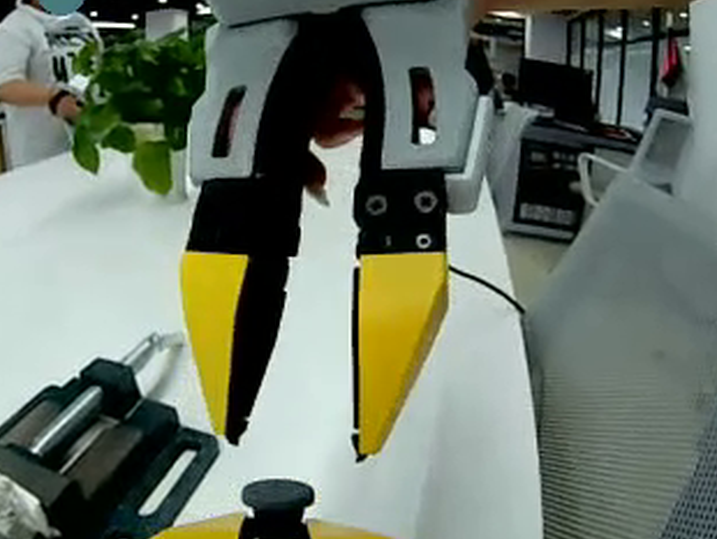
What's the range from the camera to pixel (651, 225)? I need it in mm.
Maybe 323 mm.
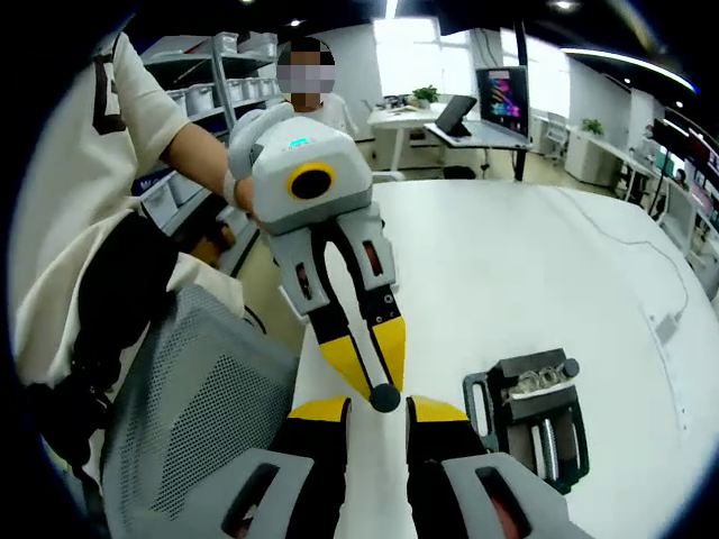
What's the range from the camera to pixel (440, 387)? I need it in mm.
Maybe 223 mm.
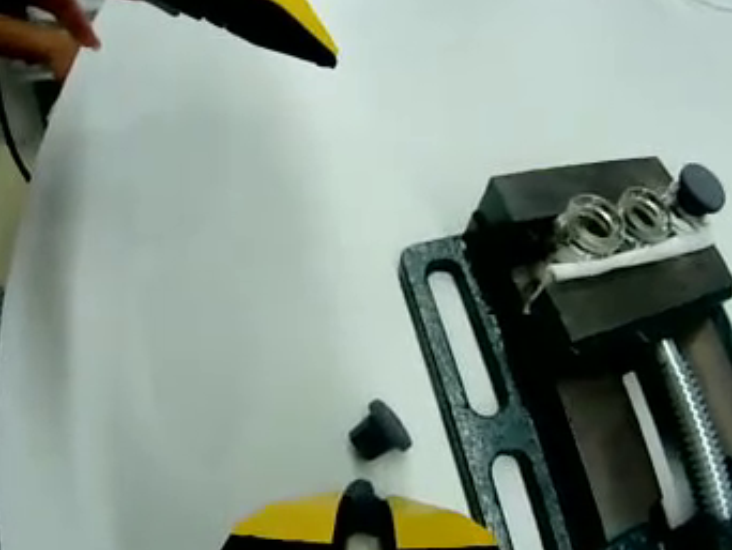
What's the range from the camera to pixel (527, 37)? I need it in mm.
Maybe 265 mm.
